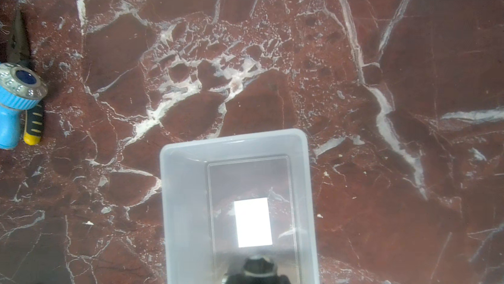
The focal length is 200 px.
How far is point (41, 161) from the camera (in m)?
0.254
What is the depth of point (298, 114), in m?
0.213
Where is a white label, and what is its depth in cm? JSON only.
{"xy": [251, 210], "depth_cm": 21.5}
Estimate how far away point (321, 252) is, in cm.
20.6
